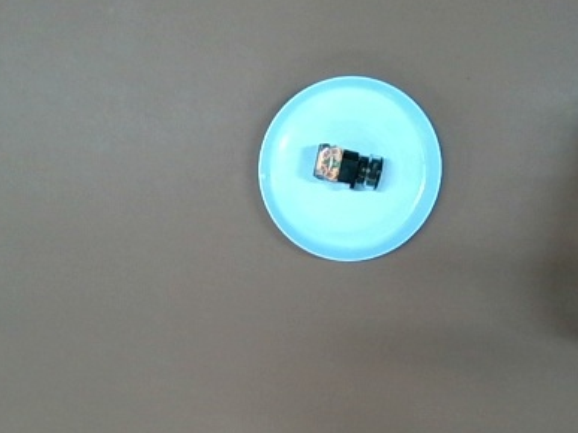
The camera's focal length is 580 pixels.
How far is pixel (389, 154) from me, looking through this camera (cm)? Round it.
Pixel (389, 154) sits about 61 cm away.
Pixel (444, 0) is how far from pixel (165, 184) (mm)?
About 341 mm, straight-line.
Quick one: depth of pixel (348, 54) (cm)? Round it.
The depth is 61 cm.
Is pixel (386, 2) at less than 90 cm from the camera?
Yep.
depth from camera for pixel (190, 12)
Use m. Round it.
It's about 0.61 m away.
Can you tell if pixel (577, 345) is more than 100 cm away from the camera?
Nope.
